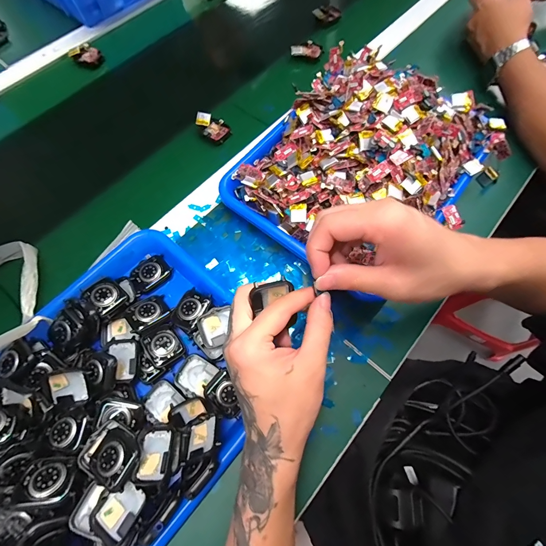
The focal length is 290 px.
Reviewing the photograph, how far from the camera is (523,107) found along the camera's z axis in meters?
0.403

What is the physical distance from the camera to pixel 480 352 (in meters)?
0.970

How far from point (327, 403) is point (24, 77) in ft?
2.331

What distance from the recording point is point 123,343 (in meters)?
0.309

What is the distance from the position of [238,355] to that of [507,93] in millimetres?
546

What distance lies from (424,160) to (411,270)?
0.647 ft

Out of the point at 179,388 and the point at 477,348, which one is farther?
the point at 477,348

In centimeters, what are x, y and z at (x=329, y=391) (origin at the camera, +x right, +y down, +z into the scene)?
(6.1, 12.7, 30.8)

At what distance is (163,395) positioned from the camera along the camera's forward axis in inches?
11.89

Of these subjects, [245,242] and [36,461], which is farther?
[245,242]

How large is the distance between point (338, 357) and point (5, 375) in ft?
1.076

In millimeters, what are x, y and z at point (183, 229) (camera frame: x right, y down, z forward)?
(-117, -56, 377)

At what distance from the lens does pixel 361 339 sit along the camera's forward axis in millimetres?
329

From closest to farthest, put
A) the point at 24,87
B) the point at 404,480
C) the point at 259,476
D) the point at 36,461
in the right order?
the point at 259,476
the point at 36,461
the point at 404,480
the point at 24,87

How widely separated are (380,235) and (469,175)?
263mm

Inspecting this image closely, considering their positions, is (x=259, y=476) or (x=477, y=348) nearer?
(x=259, y=476)

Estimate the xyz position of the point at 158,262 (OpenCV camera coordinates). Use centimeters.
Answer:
(-13.7, -1.3, 34.7)

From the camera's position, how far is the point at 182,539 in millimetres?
387

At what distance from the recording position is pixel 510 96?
42.3 cm

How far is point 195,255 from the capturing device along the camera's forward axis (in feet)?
1.181

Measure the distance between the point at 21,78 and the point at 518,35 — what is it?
792mm

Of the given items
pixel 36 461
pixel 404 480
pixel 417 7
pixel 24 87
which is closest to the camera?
pixel 36 461

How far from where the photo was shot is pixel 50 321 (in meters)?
0.305
